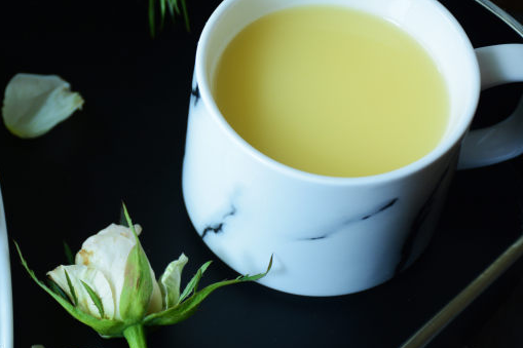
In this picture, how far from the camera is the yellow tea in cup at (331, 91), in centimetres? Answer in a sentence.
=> From where the picture was taken, the yellow tea in cup at (331, 91) is about 45.0 cm away.
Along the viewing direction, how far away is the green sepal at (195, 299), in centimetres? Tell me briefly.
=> The depth of the green sepal at (195, 299) is 44.5 cm.
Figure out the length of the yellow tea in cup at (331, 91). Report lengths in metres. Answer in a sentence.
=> From one end to the other, the yellow tea in cup at (331, 91) is roughly 0.072 m.
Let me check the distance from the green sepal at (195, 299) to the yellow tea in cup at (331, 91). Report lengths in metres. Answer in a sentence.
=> Measured in 3D, the distance from the green sepal at (195, 299) to the yellow tea in cup at (331, 91) is 0.076 m.
